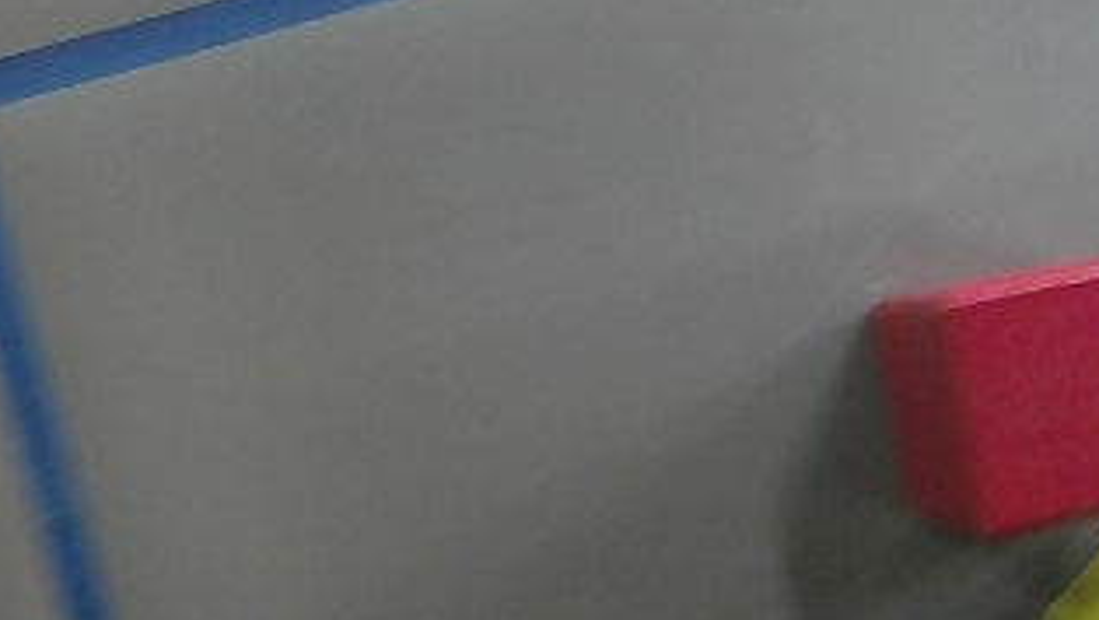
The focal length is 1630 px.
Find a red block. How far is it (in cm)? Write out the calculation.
Position in the image: (1041, 383)
Edge pixels: (1018, 275), (1065, 520)
Span in pixels = √((1065 − 1018)² + (520 − 275)²) = 249 px
True span ≈ 4.9 cm
Distance = focal length × true span ÷ span in pixels = 1630 × 4.9 ÷ 249 = 32.1 cm
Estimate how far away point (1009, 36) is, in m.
0.38
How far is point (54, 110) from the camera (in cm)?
35.3
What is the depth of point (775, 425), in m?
0.37
